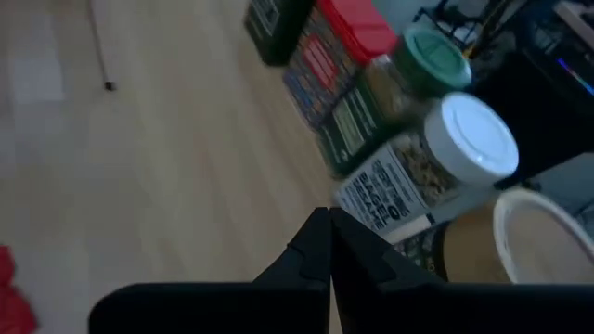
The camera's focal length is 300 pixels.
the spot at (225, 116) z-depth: 223 millimetres
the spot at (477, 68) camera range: 2081 millimetres
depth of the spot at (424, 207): 153 millimetres
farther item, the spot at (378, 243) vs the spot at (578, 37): the spot at (578, 37)
